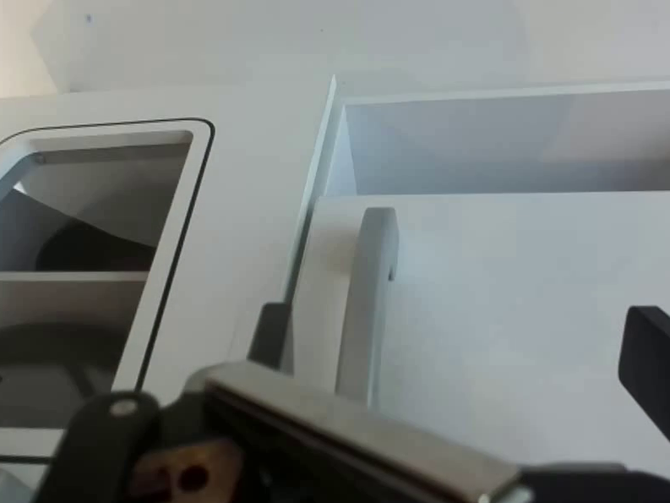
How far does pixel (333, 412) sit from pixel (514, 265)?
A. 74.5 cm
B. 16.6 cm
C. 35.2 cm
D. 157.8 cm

B

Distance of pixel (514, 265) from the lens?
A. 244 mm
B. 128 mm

A

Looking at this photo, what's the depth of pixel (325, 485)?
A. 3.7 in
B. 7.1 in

A

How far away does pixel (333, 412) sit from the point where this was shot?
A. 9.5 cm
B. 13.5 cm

A

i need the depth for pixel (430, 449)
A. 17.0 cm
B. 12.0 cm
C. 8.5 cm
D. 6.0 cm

C

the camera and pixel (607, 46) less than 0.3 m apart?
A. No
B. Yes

A

